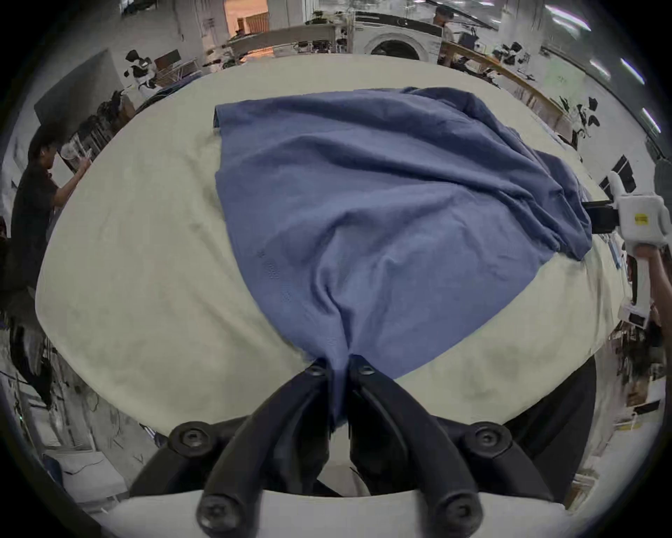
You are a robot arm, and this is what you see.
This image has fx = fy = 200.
does the camera sit more than 100 mm from the point at (377, 206)
yes

The point at (180, 185) — depth?
162 mm

What's the depth to the point at (348, 118)?
200 mm

Could you estimate how far the point at (205, 244) is from the camera?
142 mm

Distance of the point at (384, 224) from the lens?
164 mm

How far from the camera would you say the point at (408, 242) is?
166 mm

Find the distance between the point at (461, 175) and the camera.
189 mm

What's the as-the-crow-flies distance from the point at (348, 118) to the point at (408, 242)?
172 mm

